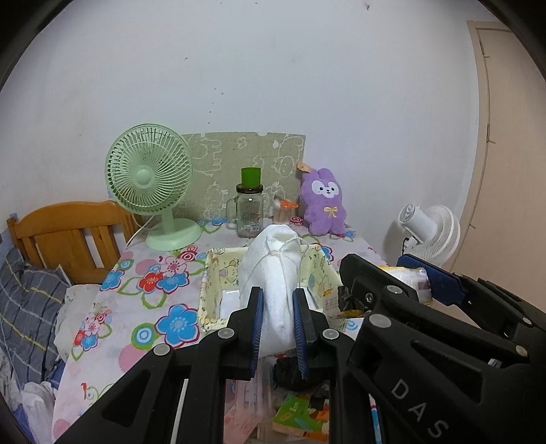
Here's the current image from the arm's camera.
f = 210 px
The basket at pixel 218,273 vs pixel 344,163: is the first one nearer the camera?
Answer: Yes.
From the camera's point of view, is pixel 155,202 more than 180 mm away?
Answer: Yes.
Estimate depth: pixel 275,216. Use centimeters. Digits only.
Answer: 65.2
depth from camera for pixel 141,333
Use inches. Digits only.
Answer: 10.9
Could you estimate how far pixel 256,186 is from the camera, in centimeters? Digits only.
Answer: 53.0
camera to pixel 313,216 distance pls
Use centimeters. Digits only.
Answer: 60.5
